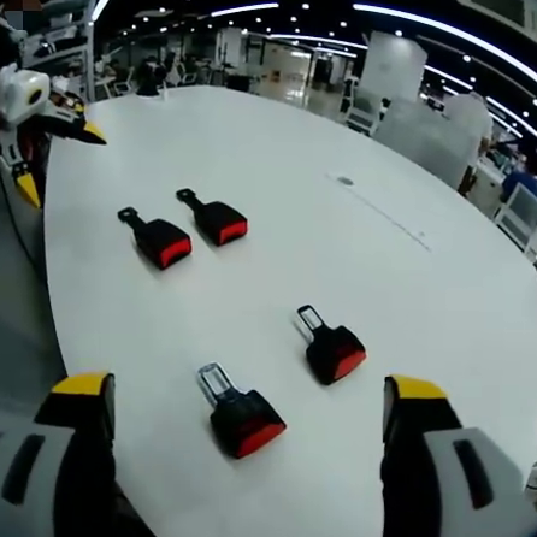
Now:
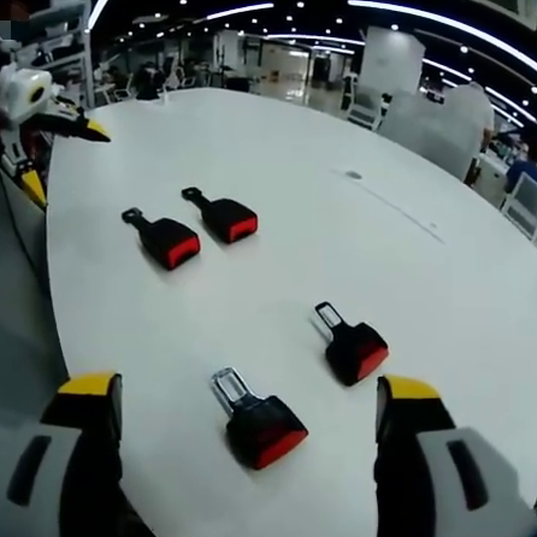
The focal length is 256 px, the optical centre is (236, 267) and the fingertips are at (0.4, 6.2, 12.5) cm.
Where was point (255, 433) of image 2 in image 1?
[236, 425]
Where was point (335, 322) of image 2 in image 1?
[316, 324]
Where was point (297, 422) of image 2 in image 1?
[276, 415]
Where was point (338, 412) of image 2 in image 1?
[317, 408]
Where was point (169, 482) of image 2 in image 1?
[156, 470]
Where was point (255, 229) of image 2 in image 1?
[245, 232]
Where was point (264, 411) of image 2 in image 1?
[245, 404]
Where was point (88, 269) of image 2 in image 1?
[84, 268]
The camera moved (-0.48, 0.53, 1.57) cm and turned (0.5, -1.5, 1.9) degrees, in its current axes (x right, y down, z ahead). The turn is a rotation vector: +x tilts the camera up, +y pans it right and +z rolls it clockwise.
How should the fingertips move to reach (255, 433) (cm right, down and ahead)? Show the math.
Same point in image 1: (236, 425)
Lens distortion: too large to triangulate
Estimated depth ≈ 15.2 cm
Right of the camera ≈ 1.3 cm
Down from the camera ≈ 11.7 cm
From the fingertips = (right, down, depth) - fingertips = (1.3, 11.7, 15.2) - (0.4, 6.2, 12.5) = (0.9, 5.5, 2.7) cm
Between the fingers? no
